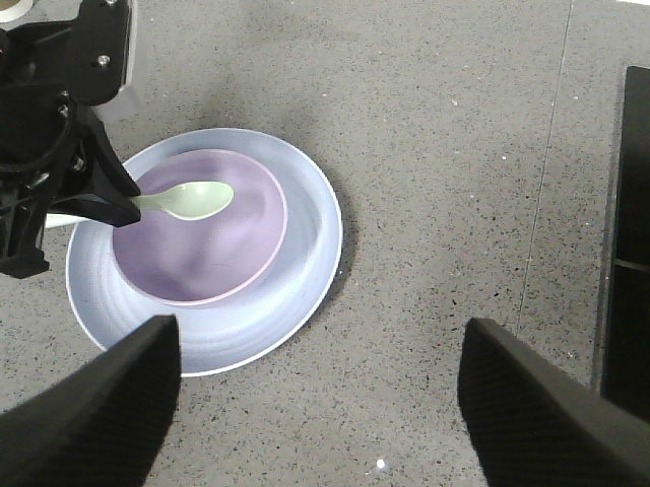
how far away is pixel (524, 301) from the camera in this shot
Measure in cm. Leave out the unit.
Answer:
38.4
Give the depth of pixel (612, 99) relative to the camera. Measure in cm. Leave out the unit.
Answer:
47.6
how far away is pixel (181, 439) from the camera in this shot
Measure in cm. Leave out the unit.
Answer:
35.4
